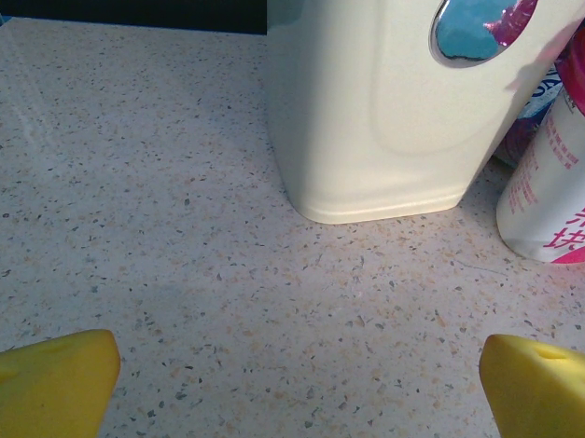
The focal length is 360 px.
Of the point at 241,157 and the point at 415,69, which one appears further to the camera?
the point at 241,157

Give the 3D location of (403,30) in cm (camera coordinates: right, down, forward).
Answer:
(4.0, -6.7, 12.9)

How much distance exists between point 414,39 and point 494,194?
151 mm

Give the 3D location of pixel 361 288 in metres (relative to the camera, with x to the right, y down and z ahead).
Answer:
(0.036, 0.036, 0.188)

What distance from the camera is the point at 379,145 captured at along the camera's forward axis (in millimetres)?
169

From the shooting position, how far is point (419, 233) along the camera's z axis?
21.5cm

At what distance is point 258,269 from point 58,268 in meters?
0.102

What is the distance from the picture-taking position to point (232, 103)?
0.294 metres

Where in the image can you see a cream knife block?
[368, 118]

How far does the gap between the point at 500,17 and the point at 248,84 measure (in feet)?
0.720

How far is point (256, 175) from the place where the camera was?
0.239m

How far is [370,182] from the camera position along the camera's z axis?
18.9 cm

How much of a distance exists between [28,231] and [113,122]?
4.16 inches

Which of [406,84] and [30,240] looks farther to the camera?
[30,240]

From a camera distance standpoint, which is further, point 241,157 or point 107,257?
point 241,157

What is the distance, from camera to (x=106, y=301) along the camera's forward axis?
0.570ft

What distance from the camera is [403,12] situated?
4.90 inches

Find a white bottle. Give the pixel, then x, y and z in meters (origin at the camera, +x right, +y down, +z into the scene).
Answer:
[550,193], at (0.120, -0.012, 0.167)

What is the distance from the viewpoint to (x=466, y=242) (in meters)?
0.214
